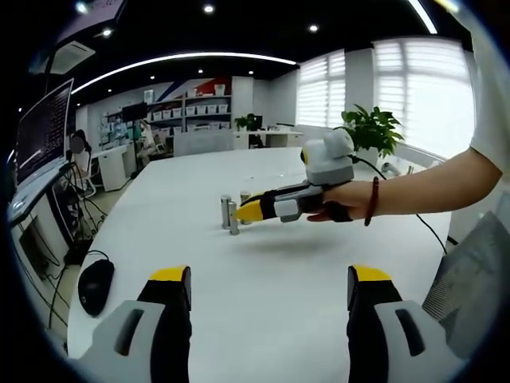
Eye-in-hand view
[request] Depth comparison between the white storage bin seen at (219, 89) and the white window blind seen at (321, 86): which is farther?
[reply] the white storage bin
